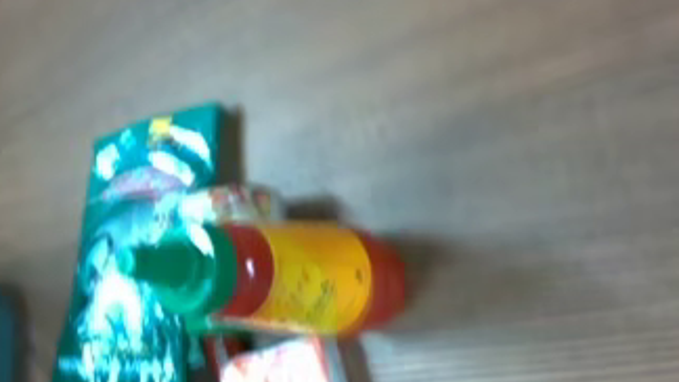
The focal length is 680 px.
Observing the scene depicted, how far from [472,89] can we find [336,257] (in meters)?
0.128

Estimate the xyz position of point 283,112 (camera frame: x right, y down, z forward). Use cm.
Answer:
(-3.9, -5.3, 45.8)

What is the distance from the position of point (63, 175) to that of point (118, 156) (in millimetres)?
117

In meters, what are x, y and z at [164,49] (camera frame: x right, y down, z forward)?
(-0.142, -0.114, 0.538)

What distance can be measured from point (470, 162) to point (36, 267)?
417mm

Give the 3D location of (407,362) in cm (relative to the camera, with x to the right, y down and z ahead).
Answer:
(3.6, 9.5, 38.1)

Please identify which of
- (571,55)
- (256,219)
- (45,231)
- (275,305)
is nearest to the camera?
(275,305)

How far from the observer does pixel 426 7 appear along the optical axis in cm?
41.1

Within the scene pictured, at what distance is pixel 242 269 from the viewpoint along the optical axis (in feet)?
0.918

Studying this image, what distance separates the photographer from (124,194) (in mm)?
485

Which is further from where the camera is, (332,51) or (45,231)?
(45,231)

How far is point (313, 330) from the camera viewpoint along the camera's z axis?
34.0cm

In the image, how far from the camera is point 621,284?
0.330 m

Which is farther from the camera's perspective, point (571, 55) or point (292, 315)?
point (571, 55)

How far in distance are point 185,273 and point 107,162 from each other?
279 mm

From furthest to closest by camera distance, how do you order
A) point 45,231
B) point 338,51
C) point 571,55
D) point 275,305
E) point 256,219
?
point 45,231
point 338,51
point 256,219
point 571,55
point 275,305

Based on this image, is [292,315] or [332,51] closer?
[292,315]

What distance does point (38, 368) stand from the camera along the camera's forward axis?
0.571 metres

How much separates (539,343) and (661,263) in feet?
0.219

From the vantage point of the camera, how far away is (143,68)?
0.551 metres

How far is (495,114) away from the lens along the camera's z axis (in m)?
0.376

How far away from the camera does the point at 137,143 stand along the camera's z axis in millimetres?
500

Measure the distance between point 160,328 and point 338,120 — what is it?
176mm
